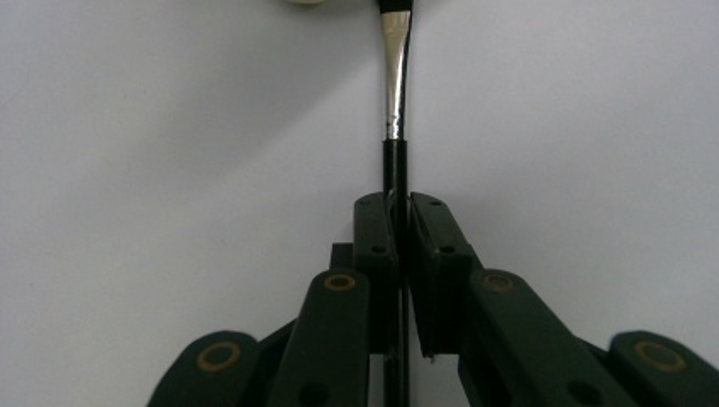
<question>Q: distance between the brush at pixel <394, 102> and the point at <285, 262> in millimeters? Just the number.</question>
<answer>60</answer>
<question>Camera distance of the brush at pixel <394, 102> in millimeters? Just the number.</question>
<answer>114</answer>
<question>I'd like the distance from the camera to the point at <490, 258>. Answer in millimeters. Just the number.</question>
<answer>110</answer>
